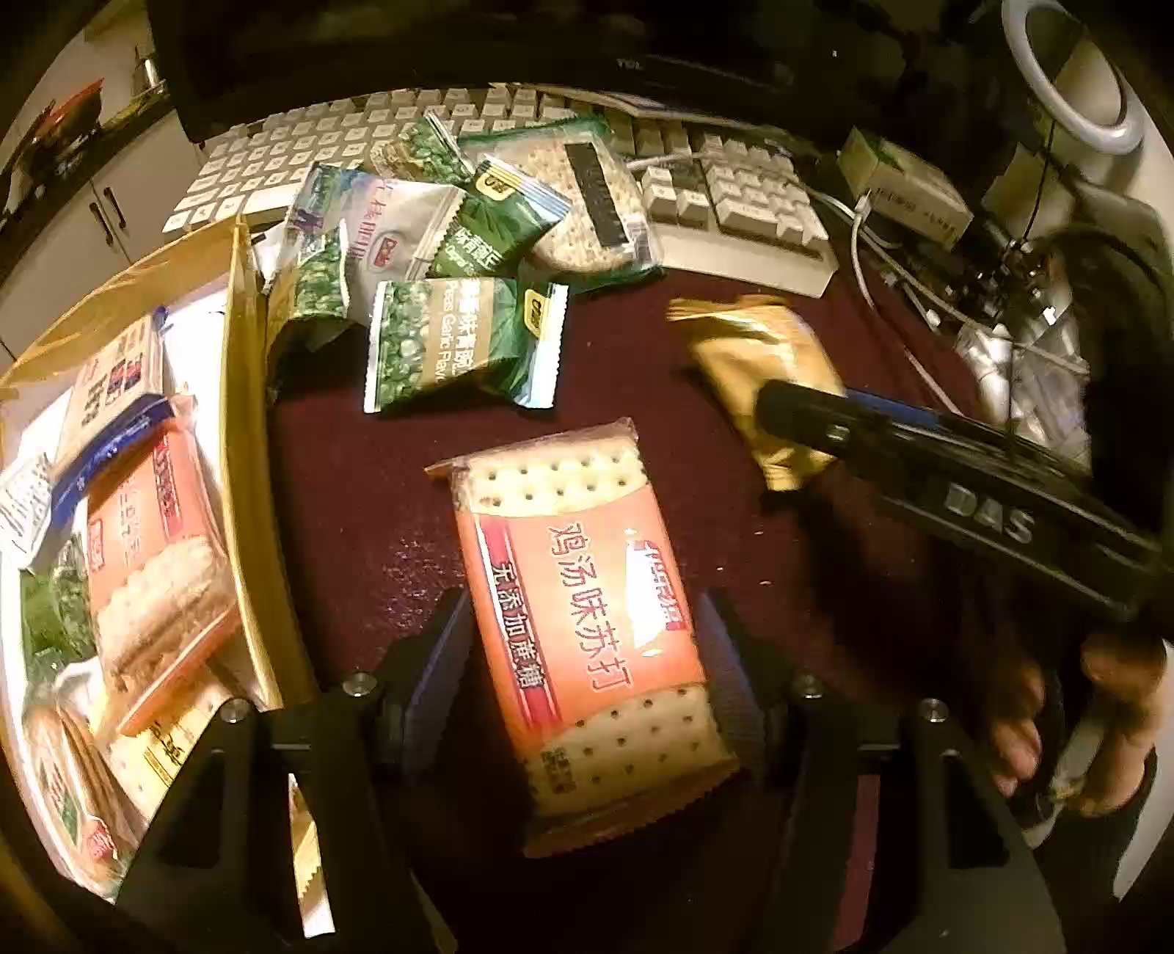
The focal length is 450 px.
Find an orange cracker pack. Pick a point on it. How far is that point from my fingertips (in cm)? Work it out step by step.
Where the fingertips would meet: pixel (581, 602), depth ≈ 13.1 cm
Orange cracker pack: pixel (588, 632), depth ≈ 10.7 cm
Ahead = object depth - fingertip depth = 10.7 - 13.1 = -2.4 cm
Right of the fingertips ≈ 0.2 cm
Down from the fingertips ≈ 0.1 cm
Straight-line distance = √(ahead² + right² + down²) = √((-2.4)² + 0.2² + 0.1²) = 2.4 cm
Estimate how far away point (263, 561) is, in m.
0.098
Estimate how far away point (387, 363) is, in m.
0.143
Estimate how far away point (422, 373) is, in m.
0.141
